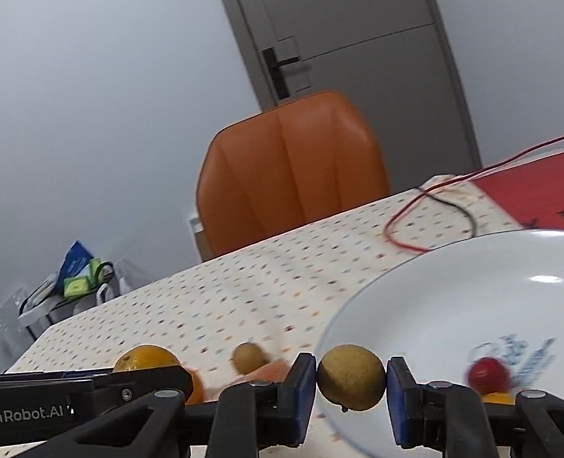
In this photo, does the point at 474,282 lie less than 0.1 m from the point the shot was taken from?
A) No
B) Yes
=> A
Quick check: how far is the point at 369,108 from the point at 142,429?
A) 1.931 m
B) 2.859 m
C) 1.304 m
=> A
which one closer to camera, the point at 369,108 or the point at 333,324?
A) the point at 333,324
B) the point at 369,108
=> A
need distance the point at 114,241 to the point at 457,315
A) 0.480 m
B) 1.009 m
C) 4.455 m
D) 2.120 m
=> D
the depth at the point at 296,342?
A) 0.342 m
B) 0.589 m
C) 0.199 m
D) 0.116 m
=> A
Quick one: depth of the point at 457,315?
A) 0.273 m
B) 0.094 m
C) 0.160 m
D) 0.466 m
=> A
